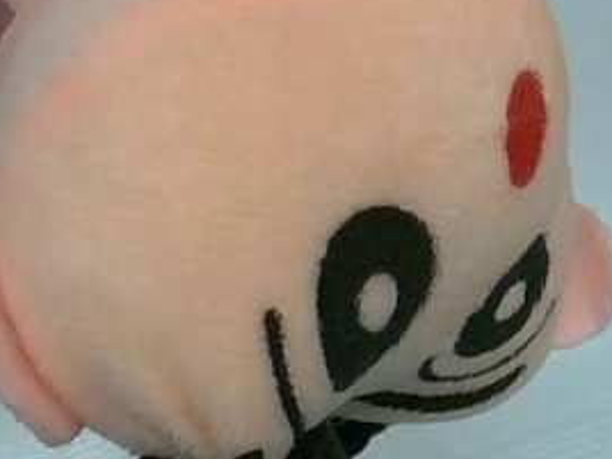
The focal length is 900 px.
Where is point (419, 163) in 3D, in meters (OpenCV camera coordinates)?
(0.013, -0.008, 0.105)

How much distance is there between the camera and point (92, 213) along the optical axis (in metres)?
0.10

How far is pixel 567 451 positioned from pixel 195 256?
305 millimetres

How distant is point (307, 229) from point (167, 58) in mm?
24

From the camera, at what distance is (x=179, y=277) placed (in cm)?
9.8

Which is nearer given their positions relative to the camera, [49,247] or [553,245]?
[49,247]

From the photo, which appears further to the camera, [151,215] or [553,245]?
[553,245]

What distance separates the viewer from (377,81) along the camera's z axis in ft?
0.34

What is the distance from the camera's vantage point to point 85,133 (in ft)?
0.32

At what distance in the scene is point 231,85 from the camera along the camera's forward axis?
0.10 metres

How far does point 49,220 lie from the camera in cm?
10.0

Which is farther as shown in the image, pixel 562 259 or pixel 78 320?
pixel 562 259

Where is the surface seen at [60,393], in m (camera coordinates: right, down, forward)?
(-0.030, 0.020, 0.106)

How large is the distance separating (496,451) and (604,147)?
14.9cm

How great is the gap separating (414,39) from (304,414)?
0.149 feet

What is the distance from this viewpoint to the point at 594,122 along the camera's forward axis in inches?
16.34

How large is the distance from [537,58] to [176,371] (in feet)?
0.19

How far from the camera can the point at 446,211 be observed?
10.9cm

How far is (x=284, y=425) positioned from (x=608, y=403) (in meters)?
0.30

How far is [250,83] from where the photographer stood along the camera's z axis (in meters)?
0.10

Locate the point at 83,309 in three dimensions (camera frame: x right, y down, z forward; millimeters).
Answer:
(-25, 9, 99)
